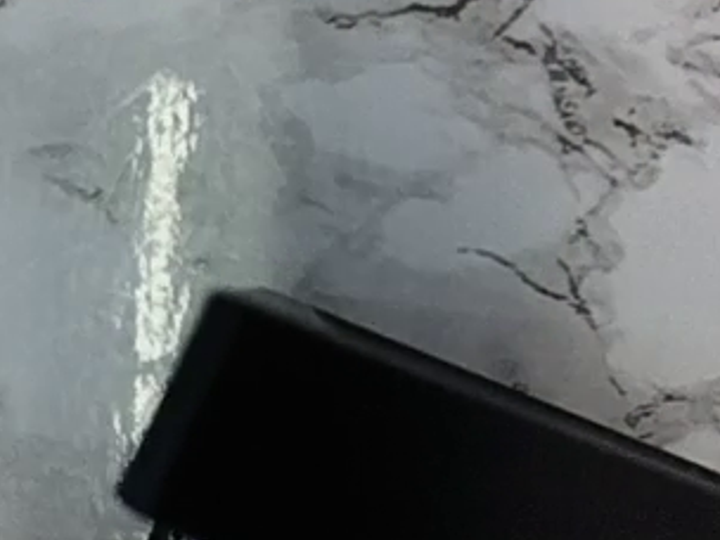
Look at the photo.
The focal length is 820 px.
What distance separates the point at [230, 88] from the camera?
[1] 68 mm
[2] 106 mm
2
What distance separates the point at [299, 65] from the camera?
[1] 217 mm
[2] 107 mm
2
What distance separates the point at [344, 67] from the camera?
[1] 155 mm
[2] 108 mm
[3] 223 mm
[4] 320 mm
2
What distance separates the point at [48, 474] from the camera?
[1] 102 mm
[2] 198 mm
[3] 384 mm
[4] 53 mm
1
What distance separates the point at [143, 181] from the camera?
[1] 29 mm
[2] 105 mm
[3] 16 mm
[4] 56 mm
2
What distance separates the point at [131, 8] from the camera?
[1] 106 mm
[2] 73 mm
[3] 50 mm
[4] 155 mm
1
